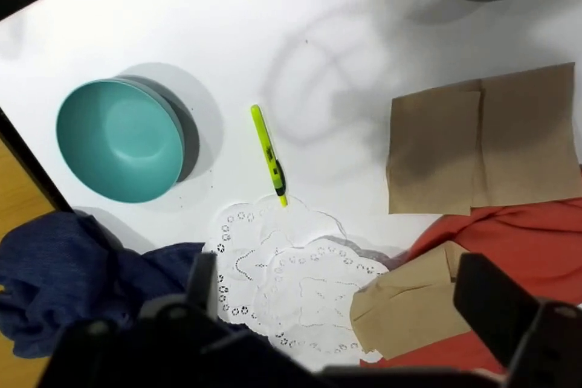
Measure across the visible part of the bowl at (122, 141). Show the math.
Physical span ≈ 16.7 cm
Opposite edges: (115, 78), (125, 202)
Span in the image = √((125 - 115)² + (202 - 78)²) = 124 px
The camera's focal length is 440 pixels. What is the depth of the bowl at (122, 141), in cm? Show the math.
Depth = focal length × physical span / span in the image = 440 × 16.7 / 124 = 59.3 cm
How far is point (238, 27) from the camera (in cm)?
54.9
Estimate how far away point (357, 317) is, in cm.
74.0
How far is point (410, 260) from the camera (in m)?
0.696
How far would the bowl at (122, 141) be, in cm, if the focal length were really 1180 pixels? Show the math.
Depth = focal length × physical span / span in the image = 1180 × 16.7 / 124 = 158.9 cm
